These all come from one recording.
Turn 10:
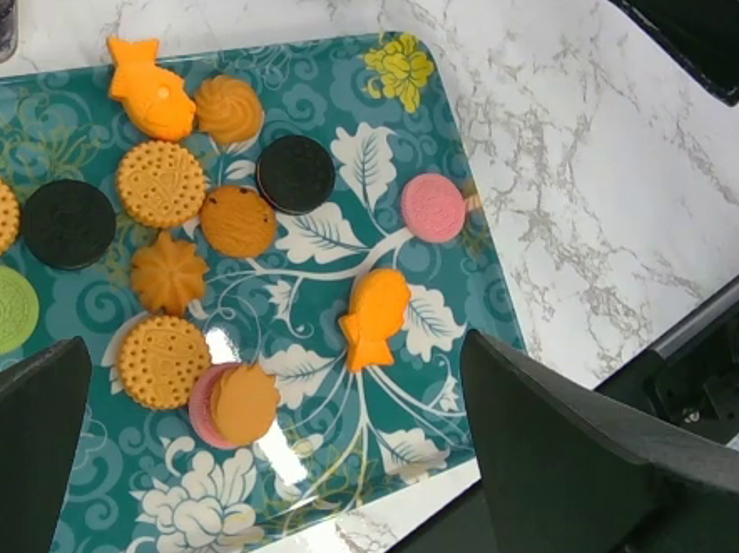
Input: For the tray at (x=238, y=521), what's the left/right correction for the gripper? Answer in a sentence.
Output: The left/right gap between the gripper fingers and the tray at (x=238, y=521) measures 0.8 inches to the left.
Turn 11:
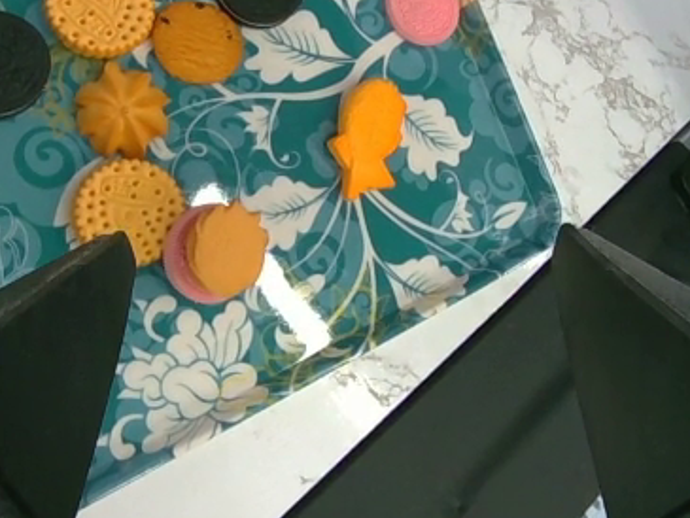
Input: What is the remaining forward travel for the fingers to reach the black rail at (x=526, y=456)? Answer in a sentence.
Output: The remaining forward travel before the fingers are even with the black rail at (x=526, y=456) is 1.8 inches.
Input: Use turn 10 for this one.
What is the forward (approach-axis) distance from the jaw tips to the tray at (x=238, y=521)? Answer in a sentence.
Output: The approach-axis offset between the TCP and the tray at (x=238, y=521) is 1.4 inches.
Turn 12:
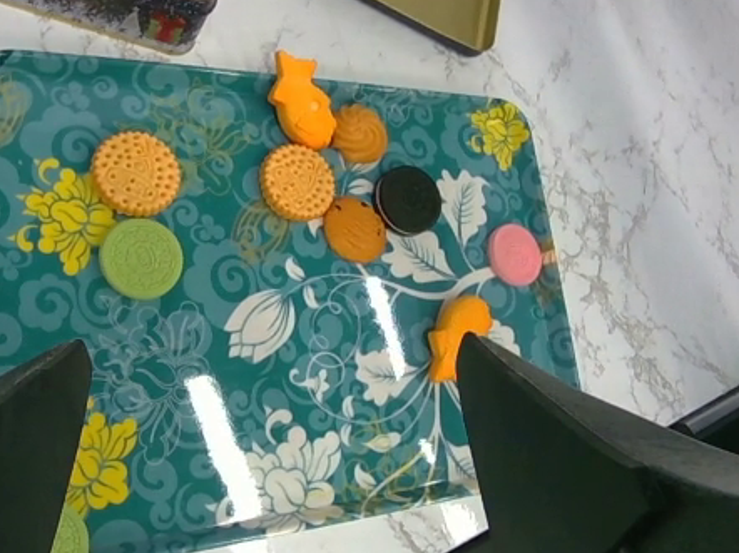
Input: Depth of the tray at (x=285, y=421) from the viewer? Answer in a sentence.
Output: Measured from the camera, the tray at (x=285, y=421) is 14.6 inches away.
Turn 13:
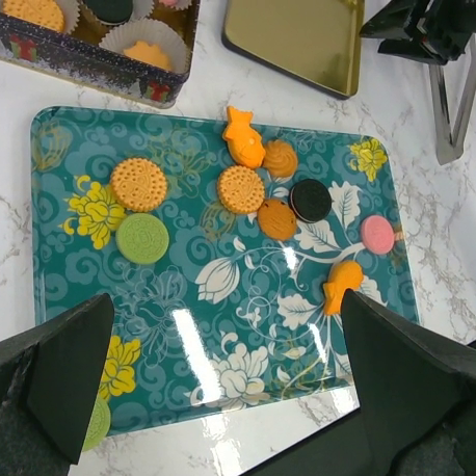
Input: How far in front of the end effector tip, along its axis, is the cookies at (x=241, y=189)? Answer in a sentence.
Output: Ignoring sideways offset, the cookies at (x=241, y=189) are ahead of the fingertips along the gripper's pointing direction by 8.3 inches.
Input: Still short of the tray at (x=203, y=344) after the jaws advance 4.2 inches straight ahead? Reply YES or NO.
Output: NO
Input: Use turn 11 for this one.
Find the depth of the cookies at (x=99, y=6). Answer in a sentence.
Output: The z-distance from the camera to the cookies at (x=99, y=6) is 13.1 inches.
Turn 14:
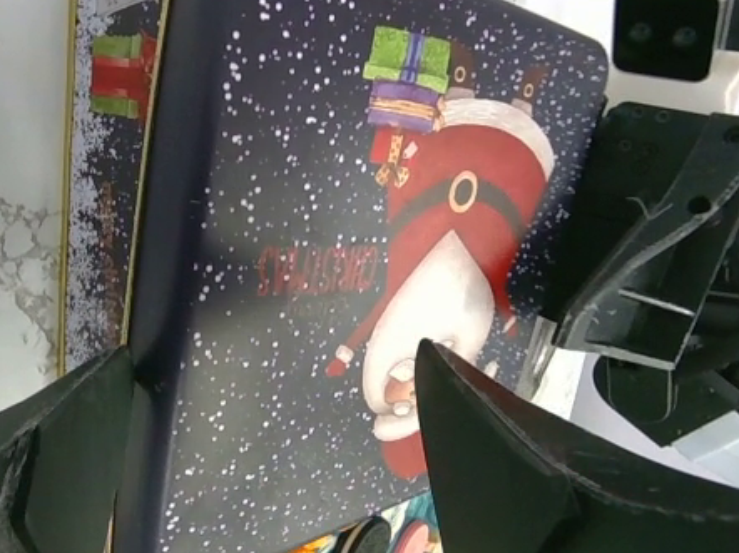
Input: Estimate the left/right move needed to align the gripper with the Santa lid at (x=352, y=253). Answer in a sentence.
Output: The left/right gap between the gripper fingers and the Santa lid at (x=352, y=253) measures 0.8 inches to the right.
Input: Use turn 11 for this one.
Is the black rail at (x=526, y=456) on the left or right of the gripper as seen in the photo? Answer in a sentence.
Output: The black rail at (x=526, y=456) is positioned to the gripper's right.
